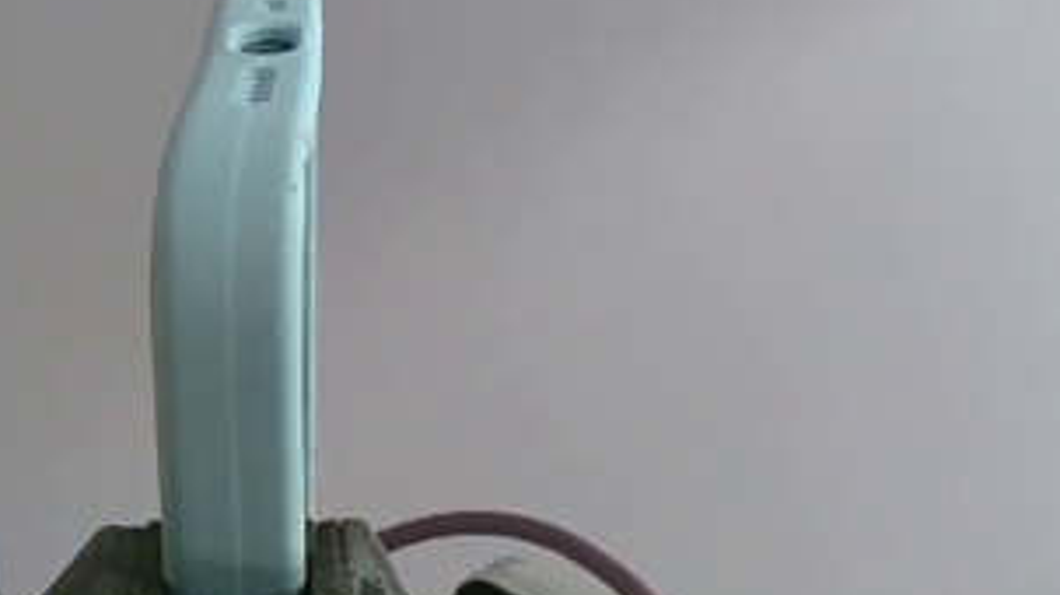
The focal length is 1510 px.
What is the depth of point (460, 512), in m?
0.79
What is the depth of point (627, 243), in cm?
81.9
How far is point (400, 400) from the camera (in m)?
0.81
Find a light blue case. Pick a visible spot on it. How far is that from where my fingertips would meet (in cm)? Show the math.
Where the fingertips would meet: pixel (241, 549), depth ≈ 14.8 cm
Light blue case: pixel (229, 201), depth ≈ 10.6 cm
Forward = object depth - fingertip depth = 10.6 - 14.8 = -4.2 cm
Right of the fingertips ≈ 0.1 cm
Down from the fingertips ≈ -3.2 cm
Straight-line distance = √(forward² + right² + down²) = √((-4.2)² + 0.1² + (-3.2)²) = 5.3 cm
